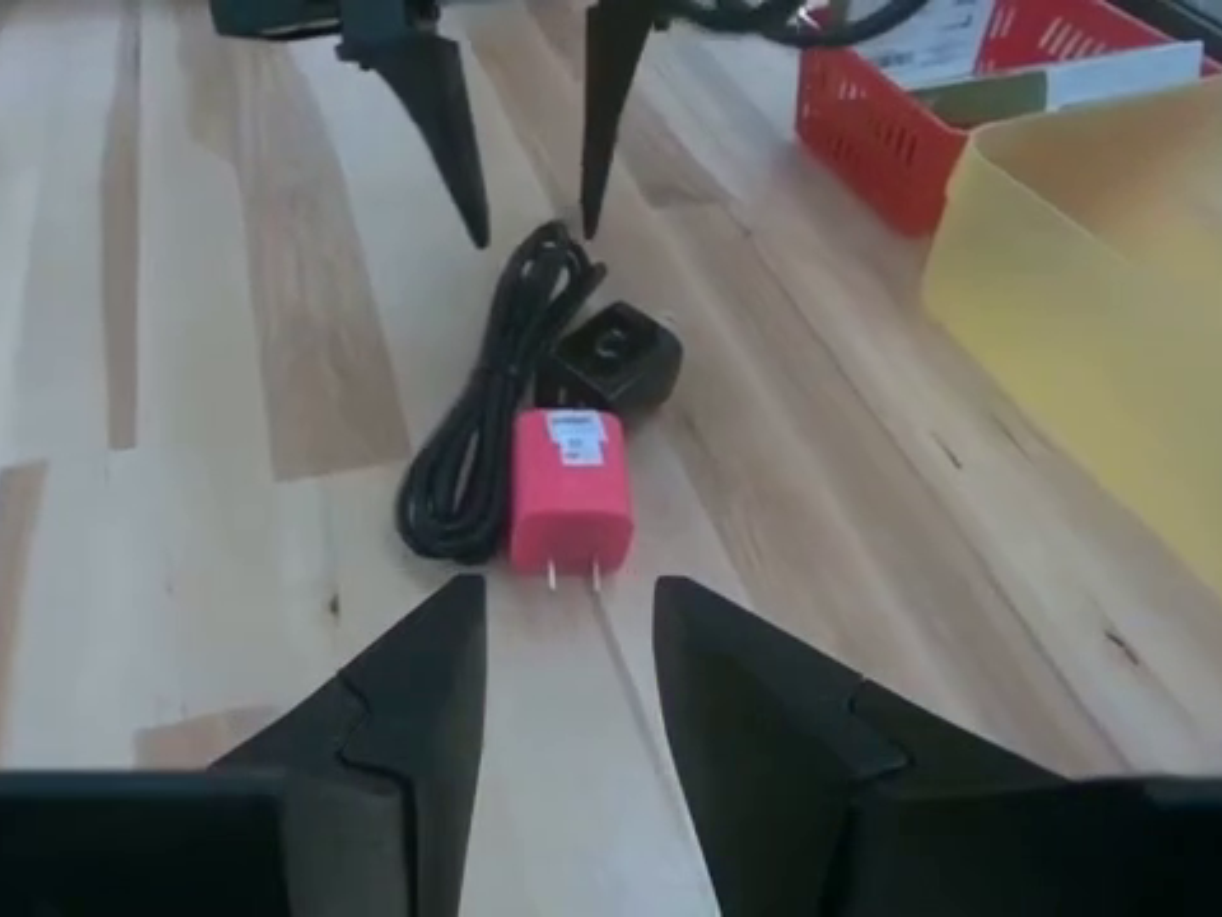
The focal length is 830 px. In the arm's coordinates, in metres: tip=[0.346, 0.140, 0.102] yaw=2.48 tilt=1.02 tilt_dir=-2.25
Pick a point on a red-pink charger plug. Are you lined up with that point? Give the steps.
Red-pink charger plug: at (571, 490)
Spot straight below the gripper: (519, 838)
Gap right in the image ~ 0.014 m
Gap up in the image ~ 0.083 m
Image right, in the arm's axes = (cos(yaw), sin(yaw)) = (cos(2.48), sin(2.48)) = (-0.789, 0.614)
Image up, in the arm's axes = (-sin(yaw), cos(yaw)) = (-0.614, -0.789)
Move = gap right * image right + gap up * image up = 0.014 * (-0.789, 0.614) + 0.083 * (-0.614, -0.789) = (-0.062, -0.057) m
New position = tip + move = (0.346, 0.140) + (-0.062, -0.057) = (0.284, 0.083) m
Distance to move = sqrt((-0.062)**2 + (-0.057)**2) = 0.084 m
Lined up (within 0.02 m)? 0.084 >= 0.02, so no
